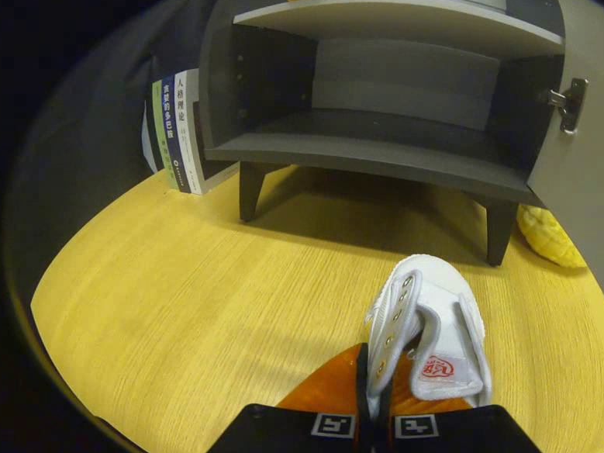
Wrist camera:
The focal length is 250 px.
1. Quick one: depth of the shoe cabinet at [381, 74] (centimetres)? Leave out the unit.
36.4
2. Quick one: depth of point [211, 314] (centimetres)? Leave out the unit.
22.8
3. Quick one: depth of the wooden table at [172, 322] (centimetres)? Leave out the unit.
22.5
4. Quick one: depth of point [312, 133] (centimetres)? Leave out the unit.
27.2
5. Quick one: depth of point [313, 129] (centimetres)? Leave out the unit.
29.1
6. Quick one: depth of point [518, 233] (centimetres)? Leave out the unit.
25.8
7. depth of point [419, 237]
(in centimetres) Leave out the unit.
27.7
8. Camera-to-point [273, 308] range (centimetres)? Leave out the unit.
22.6
